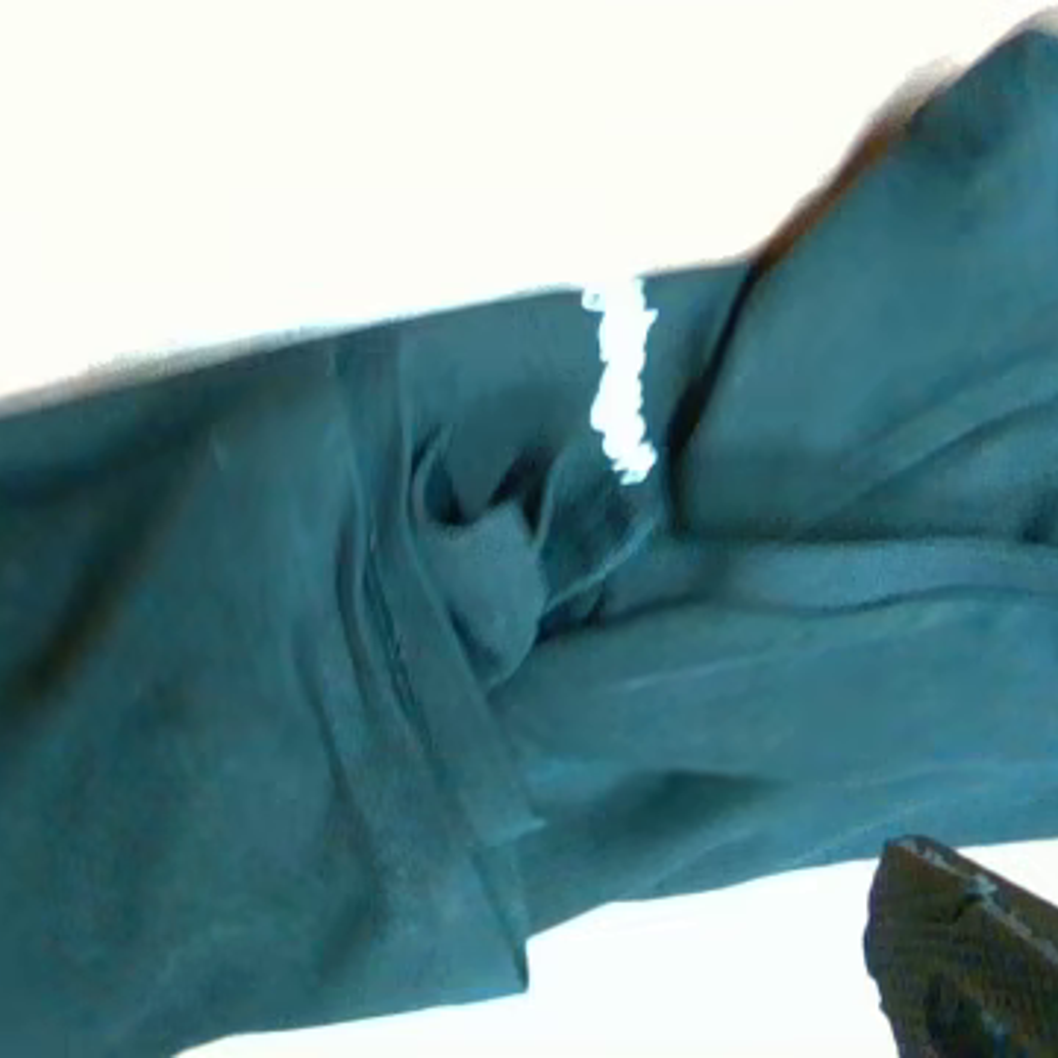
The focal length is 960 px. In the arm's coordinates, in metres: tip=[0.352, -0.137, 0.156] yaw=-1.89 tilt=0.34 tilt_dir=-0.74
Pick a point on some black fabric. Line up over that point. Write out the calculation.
Black fabric: at (342, 689)
Going straight down, the gripper lands at: (333, 585)
Error right in the image ≈ 0.002 m
Error up in the image ≈ -0.026 m
Image right, in the arm's axes = (cos(yaw), sin(yaw)) = (cos(-1.89), sin(-1.89)) = (-0.314, -0.949)
Image up, in the arm's axes = (-sin(yaw), cos(yaw)) = (0.949, -0.314)
Move = error right × image right + error up × image up = 0.002 × (-0.314, -0.949) + (-0.026) × (0.949, -0.314) = (-0.025, 0.006) m
New position = tip + move = (0.352, -0.137) + (-0.025, 0.006) = (0.327, -0.131) m
Distance to move = √((-0.025)² + 0.006²) = 0.026 m
Lined up before moving (within 0.02 m)? 0.026 ≥ 0.02, so no
